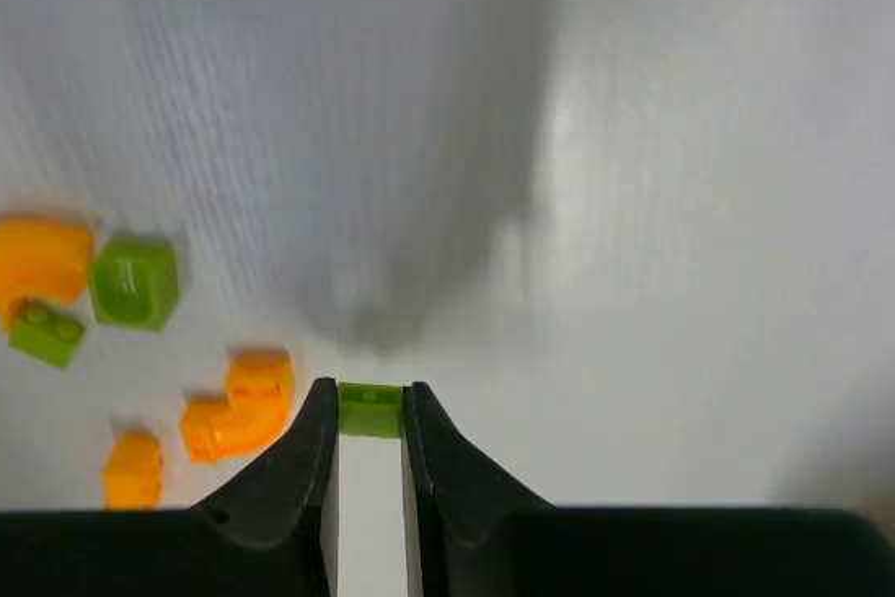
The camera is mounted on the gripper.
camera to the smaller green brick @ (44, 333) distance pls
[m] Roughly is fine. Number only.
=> 0.16
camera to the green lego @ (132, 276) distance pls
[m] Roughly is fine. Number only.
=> 0.15
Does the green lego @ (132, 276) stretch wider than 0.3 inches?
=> yes
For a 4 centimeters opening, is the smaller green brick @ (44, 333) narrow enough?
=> yes
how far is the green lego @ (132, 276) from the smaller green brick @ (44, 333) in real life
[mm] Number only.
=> 35
